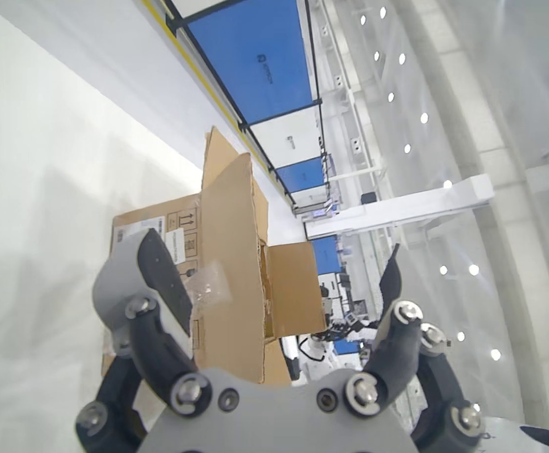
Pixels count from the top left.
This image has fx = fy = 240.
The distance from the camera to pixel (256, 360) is 20 centimeters.
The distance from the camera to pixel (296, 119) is 325 centimeters.
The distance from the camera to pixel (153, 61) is 169 centimeters.
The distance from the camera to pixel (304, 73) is 256 centimeters.
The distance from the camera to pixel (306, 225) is 766 centimeters.
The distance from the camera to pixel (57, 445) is 23 centimeters.
